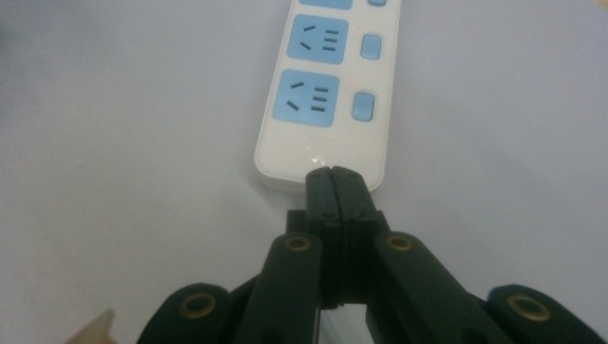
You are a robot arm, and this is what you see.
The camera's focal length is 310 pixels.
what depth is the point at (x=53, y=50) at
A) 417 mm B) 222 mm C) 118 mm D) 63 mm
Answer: B
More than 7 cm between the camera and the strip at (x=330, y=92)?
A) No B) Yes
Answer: B
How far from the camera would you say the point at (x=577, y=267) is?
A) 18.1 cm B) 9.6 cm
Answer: A
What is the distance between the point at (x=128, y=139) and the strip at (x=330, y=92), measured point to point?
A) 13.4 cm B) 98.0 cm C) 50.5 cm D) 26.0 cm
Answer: A
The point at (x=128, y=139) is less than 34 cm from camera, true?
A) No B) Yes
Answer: B
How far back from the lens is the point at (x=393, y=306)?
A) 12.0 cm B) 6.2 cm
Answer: B
